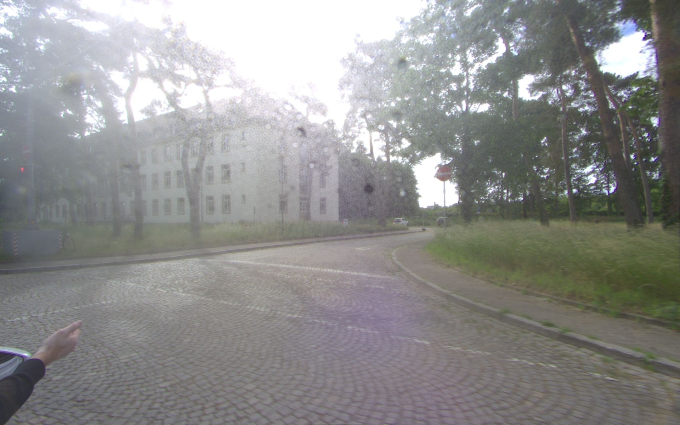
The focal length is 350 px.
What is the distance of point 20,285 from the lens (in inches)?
303

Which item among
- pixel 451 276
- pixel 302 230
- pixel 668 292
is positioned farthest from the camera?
pixel 302 230

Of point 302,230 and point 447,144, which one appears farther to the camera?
point 302,230

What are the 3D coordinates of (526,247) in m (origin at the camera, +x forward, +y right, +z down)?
(8.93, 4.77, 0.70)

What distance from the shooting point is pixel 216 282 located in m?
8.35

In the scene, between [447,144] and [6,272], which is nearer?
[6,272]

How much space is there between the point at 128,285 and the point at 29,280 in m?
2.73

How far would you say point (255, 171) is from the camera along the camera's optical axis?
38.9 metres

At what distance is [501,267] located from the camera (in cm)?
836

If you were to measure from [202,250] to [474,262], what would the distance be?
39.7 feet

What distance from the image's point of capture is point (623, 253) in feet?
19.0

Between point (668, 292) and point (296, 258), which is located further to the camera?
point (296, 258)

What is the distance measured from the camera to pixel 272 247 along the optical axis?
18.8m

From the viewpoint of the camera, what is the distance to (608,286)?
5.73 m

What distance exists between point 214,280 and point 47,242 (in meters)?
9.40

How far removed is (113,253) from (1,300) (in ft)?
27.1

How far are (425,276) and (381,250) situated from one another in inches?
318

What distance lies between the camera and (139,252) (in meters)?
14.8

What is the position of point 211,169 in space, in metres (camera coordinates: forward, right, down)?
(45.40, -16.86, -6.26)

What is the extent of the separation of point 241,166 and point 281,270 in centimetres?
3225

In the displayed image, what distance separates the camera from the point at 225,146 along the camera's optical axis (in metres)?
42.4

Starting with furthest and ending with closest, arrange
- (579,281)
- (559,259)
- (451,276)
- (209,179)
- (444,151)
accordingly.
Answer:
(209,179) > (444,151) > (451,276) > (559,259) > (579,281)

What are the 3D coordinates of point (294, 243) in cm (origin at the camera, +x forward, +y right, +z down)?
(2055, -269, 140)
